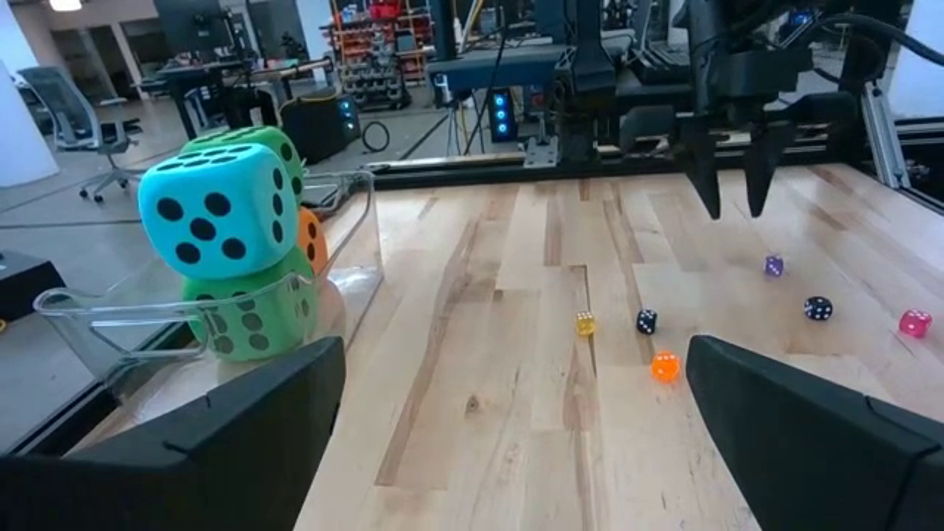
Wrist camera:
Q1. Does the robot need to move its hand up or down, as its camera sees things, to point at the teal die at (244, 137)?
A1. Up

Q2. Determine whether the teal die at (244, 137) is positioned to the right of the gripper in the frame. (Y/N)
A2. N

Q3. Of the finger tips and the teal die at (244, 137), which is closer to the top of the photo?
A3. The teal die at (244, 137)

